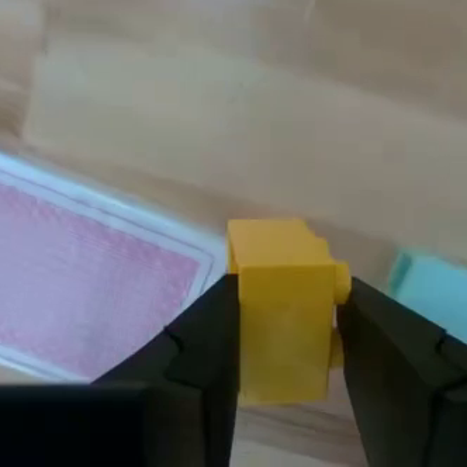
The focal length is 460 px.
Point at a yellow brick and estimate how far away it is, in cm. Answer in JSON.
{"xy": [280, 305], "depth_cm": 8.9}
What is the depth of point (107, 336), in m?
0.142
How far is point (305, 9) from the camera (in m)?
0.138
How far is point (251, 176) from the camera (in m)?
0.149
